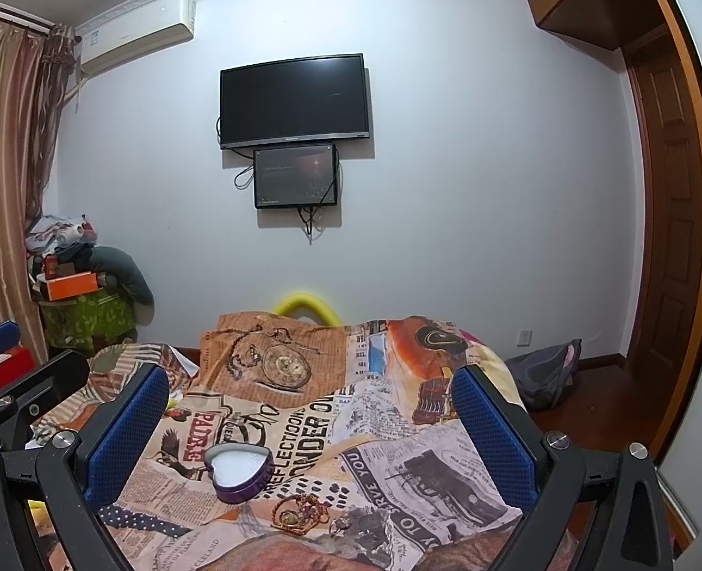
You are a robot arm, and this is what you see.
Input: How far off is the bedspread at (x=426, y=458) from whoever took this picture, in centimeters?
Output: Approx. 44 centimeters.
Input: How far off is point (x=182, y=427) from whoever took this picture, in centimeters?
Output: Approx. 49 centimeters.
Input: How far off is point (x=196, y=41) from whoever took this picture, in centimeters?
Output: Approx. 138 centimeters.
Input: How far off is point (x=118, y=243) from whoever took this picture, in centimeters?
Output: Approx. 165 centimeters.
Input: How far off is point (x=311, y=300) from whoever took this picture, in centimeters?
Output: Approx. 165 centimeters.
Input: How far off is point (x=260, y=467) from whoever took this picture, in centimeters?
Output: Approx. 40 centimeters.
